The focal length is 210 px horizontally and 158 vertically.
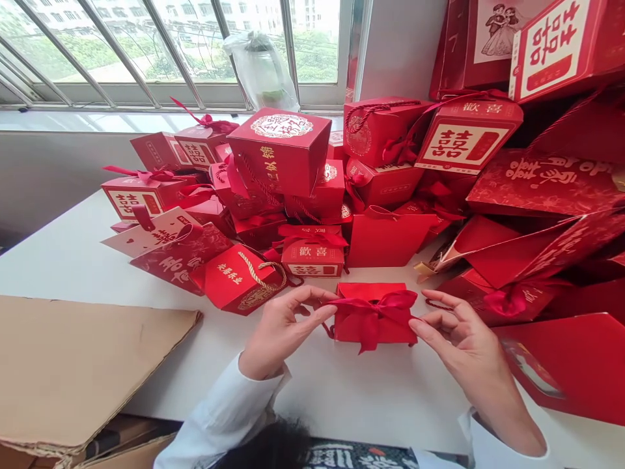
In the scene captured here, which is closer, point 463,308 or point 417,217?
point 463,308

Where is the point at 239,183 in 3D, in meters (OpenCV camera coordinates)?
(-0.085, -0.080, 0.248)

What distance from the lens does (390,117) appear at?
9.85 inches

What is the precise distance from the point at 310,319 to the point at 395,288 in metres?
0.12

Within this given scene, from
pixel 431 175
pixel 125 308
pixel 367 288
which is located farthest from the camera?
pixel 125 308

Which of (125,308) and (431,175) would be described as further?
(125,308)

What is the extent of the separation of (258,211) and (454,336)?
34.6 cm

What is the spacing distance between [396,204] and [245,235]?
0.934ft

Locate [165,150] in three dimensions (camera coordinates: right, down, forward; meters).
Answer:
(-0.301, -0.229, 0.441)

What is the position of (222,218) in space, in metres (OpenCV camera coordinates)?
(-0.165, -0.039, 0.392)

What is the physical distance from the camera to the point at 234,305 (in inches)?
11.20

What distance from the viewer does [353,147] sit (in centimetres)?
33.2

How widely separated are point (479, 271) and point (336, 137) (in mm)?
376

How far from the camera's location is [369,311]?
233mm

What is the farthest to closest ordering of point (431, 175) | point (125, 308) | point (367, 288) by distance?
point (125, 308)
point (431, 175)
point (367, 288)

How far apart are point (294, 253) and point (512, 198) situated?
1.051ft

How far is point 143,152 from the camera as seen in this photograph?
0.45 meters

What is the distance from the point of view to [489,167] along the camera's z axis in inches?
11.53

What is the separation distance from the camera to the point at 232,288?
282 mm

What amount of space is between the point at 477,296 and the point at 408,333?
134mm

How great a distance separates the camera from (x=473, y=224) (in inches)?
12.90

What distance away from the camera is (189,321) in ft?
1.05
